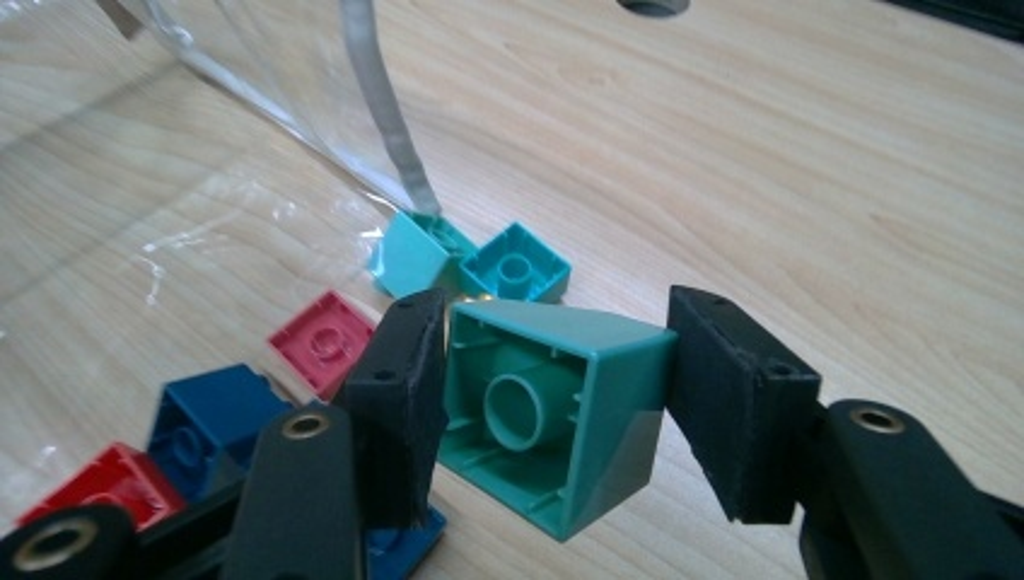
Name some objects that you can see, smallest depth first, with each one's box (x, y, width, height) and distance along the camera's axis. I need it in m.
- blue toy block: [147, 365, 143, 138], 0.161 m
- red toy block: [17, 442, 169, 90], 0.165 m
- red toy block: [268, 290, 106, 111], 0.200 m
- clear plastic bag: [0, 0, 389, 534], 0.236 m

